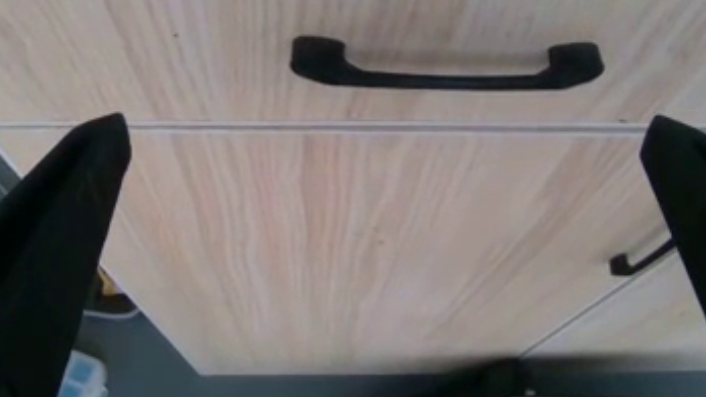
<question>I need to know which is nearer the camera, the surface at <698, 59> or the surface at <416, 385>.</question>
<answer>surface at <698, 59></answer>
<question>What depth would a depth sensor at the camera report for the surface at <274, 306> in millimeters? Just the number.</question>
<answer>617</answer>
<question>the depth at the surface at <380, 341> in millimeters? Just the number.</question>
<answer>756</answer>
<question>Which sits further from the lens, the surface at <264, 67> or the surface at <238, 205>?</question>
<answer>surface at <238, 205></answer>
